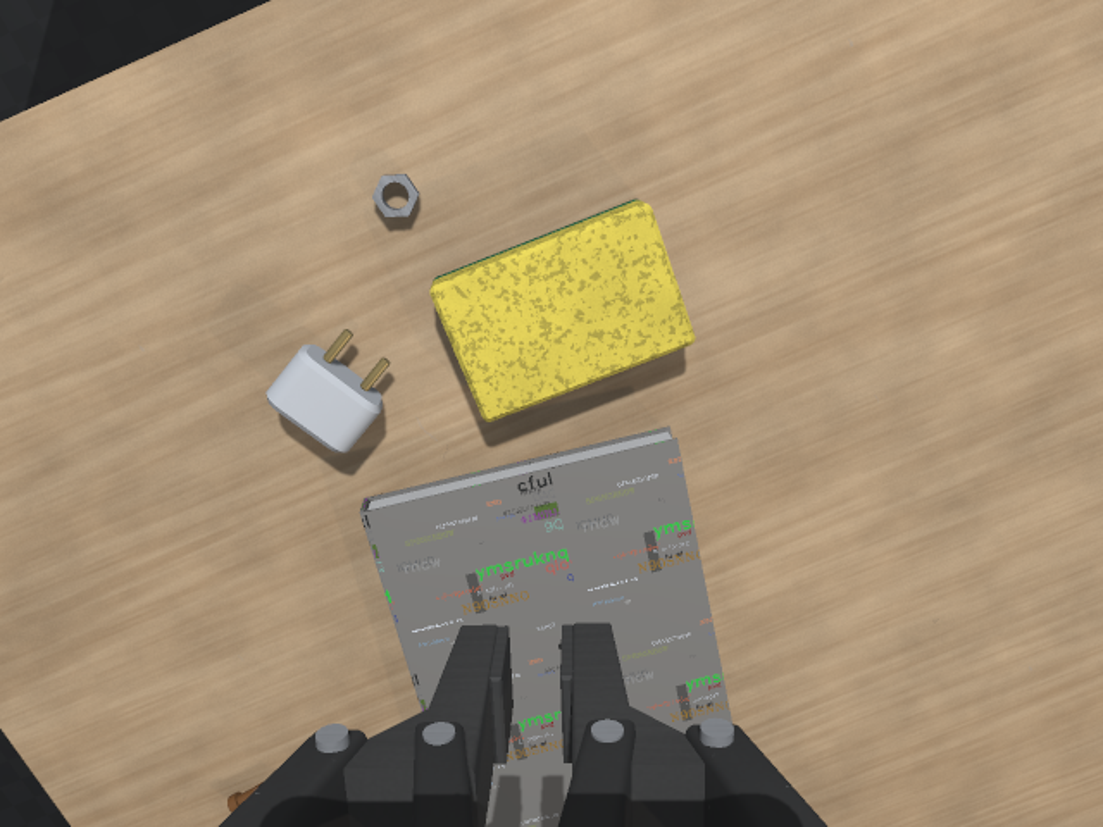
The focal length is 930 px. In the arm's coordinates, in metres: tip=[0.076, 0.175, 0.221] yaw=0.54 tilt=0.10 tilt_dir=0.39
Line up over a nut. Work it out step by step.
Nut: at (385, 205)
Where the gripper would land: (507, 362)
Offset right in the image ≈ -0.045 m
Offset up in the image ≈ 0.062 m
Image right, in the arm's axes = (cos(yaw), sin(yaw)) = (cos(0.54), sin(0.54)) = (0.858, 0.514)
Image up, in the arm's axes = (-sin(yaw), cos(yaw)) = (-0.514, 0.858)
Move = offset right × image right + offset up × image up = -0.045 × (0.858, 0.514) + 0.062 × (-0.514, 0.858) = (-0.070, 0.030) m
Goal = tip + move = (0.076, 0.175) + (-0.070, 0.030) = (0.006, 0.205) m
Length of the move = √((-0.070)² + 0.030²) = 0.076 m
Already lined up (within 0.02 m)? 0.076 ≥ 0.02, so no
